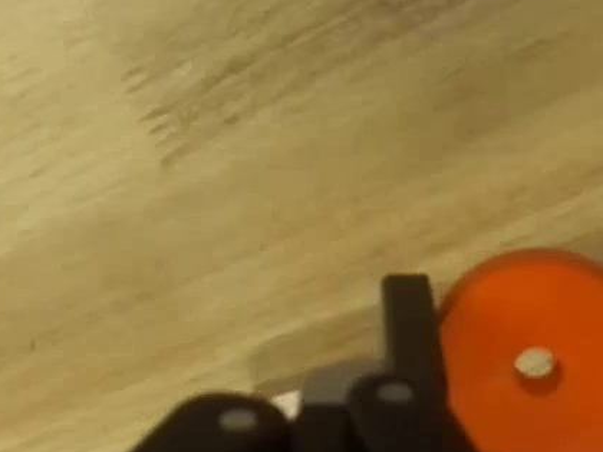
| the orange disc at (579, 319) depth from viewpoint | 161 mm |
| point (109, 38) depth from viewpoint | 227 mm |
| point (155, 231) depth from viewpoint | 233 mm |
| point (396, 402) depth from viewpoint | 123 mm |
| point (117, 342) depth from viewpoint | 239 mm |
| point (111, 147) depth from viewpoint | 231 mm |
